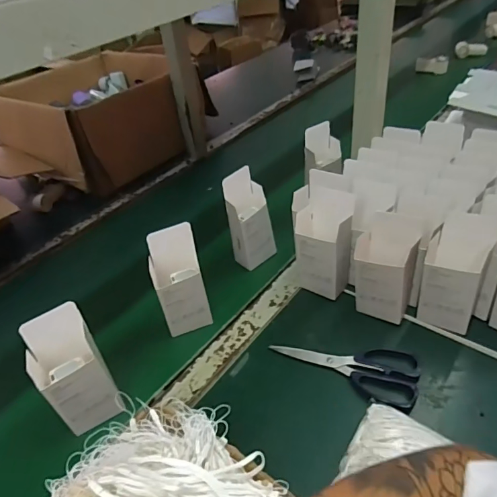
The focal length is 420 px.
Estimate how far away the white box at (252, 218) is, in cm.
68.3
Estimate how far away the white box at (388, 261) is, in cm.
57.2
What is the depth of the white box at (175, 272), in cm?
58.4
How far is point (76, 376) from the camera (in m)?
0.45
